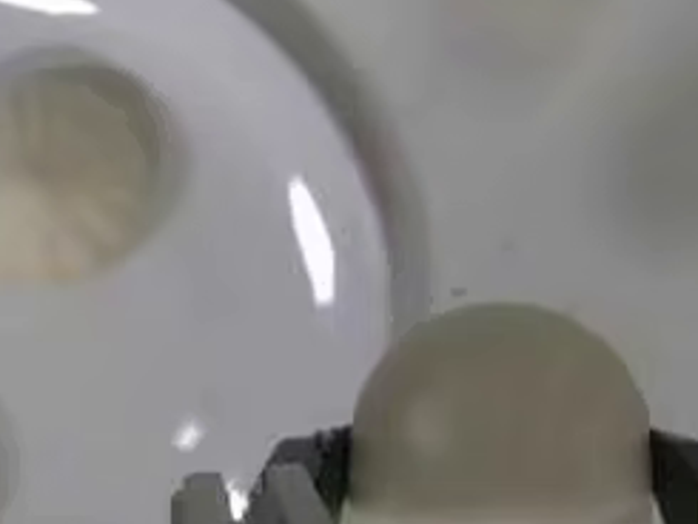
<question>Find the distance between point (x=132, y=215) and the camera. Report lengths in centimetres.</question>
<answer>Roughly 43.1 centimetres from the viewpoint.</answer>
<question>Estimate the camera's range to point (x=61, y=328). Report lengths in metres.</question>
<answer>It's about 0.435 metres away.</answer>
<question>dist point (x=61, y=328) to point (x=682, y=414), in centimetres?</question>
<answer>I get 32.4 centimetres.</answer>
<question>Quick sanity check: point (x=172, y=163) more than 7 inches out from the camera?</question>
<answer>yes</answer>
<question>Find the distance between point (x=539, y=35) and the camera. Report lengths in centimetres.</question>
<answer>Around 46.5 centimetres.</answer>
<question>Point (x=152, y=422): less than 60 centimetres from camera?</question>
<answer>yes</answer>
